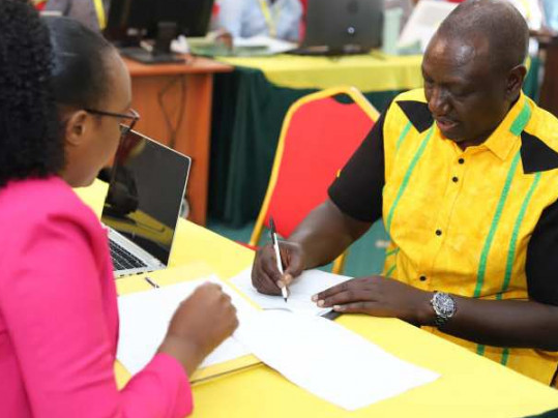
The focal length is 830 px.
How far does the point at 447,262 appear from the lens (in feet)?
5.58

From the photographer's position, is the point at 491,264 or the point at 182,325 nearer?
the point at 182,325

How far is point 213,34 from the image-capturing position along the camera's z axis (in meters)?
5.06

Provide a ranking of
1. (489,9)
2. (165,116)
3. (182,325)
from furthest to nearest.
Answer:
(165,116) → (489,9) → (182,325)

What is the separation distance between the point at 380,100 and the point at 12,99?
12.3 ft

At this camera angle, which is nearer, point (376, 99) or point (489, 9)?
point (489, 9)

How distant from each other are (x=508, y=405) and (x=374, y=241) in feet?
9.17

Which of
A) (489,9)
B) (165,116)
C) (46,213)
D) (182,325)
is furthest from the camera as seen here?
(165,116)

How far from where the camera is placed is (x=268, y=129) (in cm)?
408

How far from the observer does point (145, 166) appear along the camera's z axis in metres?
1.83

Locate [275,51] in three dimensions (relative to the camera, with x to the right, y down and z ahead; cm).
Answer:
(-2, -86, 453)

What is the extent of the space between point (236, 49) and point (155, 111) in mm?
743

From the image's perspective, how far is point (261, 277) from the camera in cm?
156

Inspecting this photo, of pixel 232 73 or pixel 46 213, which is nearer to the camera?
pixel 46 213

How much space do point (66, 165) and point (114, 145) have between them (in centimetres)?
9

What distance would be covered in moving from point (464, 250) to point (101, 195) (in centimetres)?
93

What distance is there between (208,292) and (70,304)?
0.31 meters

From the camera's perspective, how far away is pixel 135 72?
3785 millimetres

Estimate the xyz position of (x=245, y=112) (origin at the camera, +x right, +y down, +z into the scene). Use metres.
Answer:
(-0.16, -0.47, 4.02)

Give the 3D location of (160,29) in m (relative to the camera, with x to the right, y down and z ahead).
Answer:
(-0.58, -0.88, 4.06)

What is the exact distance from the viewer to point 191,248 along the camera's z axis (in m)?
1.78

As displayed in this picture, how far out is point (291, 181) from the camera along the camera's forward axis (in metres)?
2.37

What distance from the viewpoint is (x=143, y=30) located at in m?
4.10
